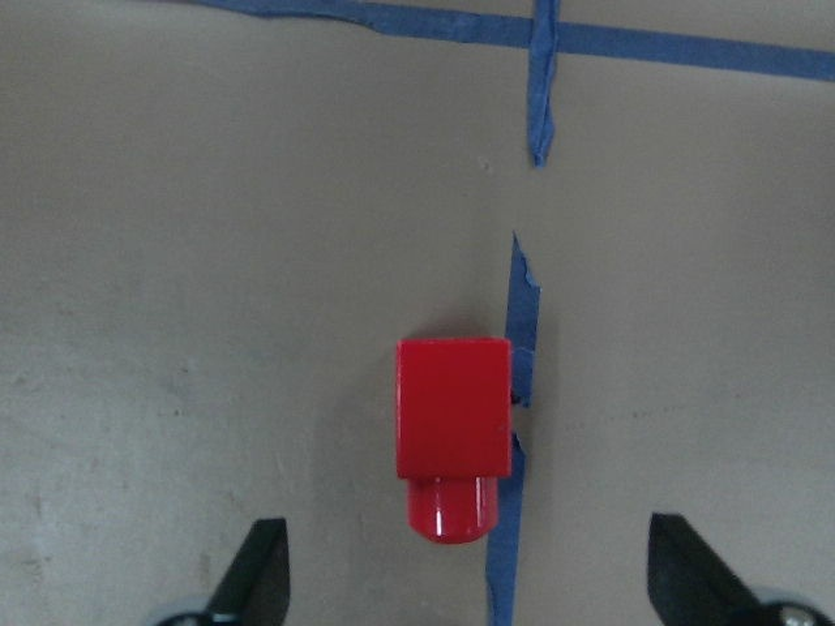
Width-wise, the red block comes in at 3.0 centimeters.
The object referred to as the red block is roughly 5.6 centimeters long.
